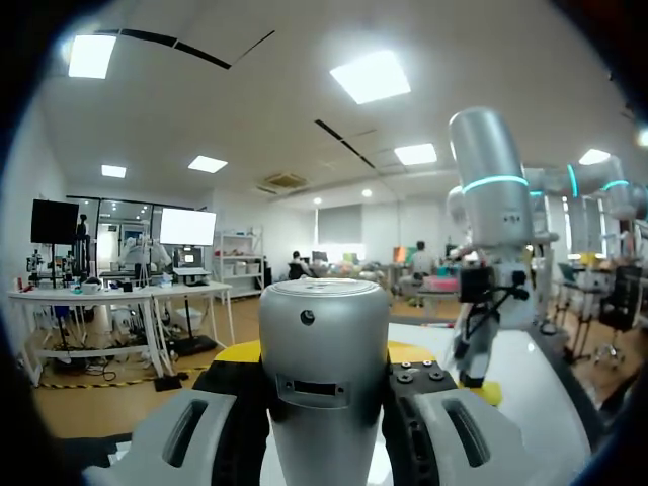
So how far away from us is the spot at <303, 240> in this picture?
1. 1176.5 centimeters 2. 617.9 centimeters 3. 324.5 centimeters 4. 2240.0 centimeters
2

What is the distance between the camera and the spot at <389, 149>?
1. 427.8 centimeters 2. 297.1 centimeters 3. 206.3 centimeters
2

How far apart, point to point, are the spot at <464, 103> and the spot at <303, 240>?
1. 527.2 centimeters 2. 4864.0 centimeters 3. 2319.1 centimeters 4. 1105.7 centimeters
1

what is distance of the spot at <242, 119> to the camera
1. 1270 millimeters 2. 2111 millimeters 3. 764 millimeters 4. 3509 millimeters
2

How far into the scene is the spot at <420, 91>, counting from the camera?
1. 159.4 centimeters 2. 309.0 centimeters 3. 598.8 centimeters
1

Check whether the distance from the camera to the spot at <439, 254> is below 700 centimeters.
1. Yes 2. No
1

